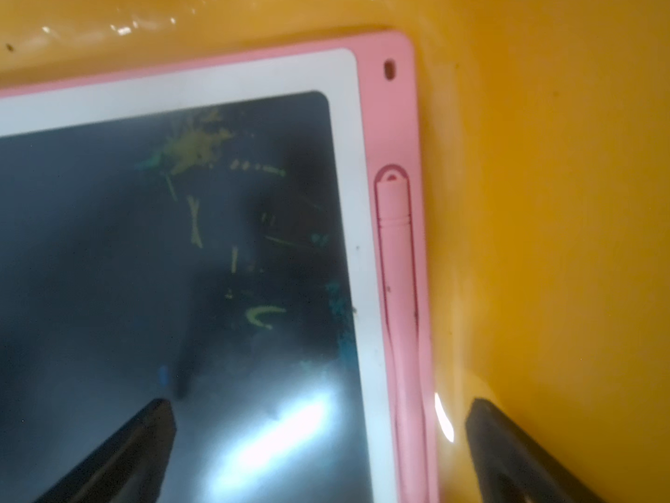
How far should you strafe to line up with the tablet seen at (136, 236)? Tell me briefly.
Approximately 5.4 cm to the left.
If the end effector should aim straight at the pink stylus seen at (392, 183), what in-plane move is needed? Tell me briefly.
Roughly 1.7 cm to the right and 6.2 cm up.
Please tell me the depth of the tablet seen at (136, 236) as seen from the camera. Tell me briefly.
About 8.9 cm from the camera.
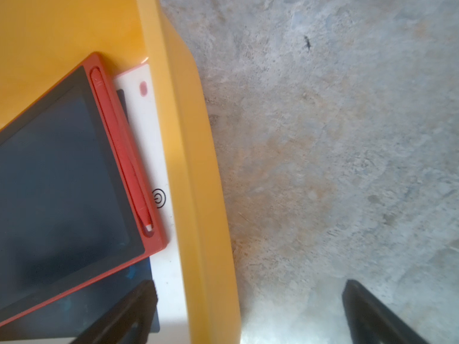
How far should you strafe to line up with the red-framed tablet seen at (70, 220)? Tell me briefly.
Approximately 14.0 cm to the left.
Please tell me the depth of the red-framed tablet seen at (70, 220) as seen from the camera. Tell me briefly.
About 15.3 cm from the camera.
